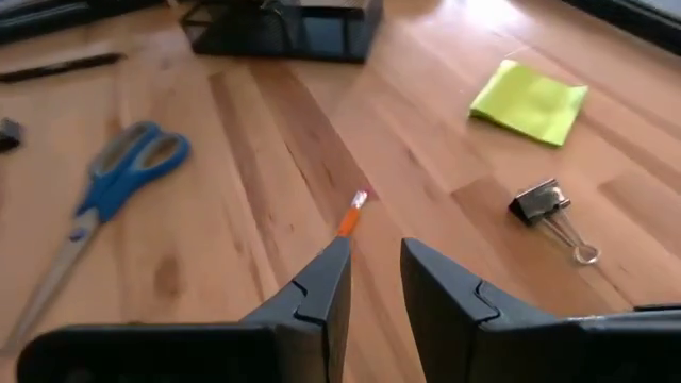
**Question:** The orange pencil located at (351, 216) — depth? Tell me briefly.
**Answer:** Looks like 9.5 inches.

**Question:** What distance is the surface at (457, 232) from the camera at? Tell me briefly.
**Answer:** Roughly 9.0 inches.

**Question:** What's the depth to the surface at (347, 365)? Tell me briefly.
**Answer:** Estimated at 7.3 inches.

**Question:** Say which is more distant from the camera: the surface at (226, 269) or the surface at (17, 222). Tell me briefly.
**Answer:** The surface at (17, 222) is farther.

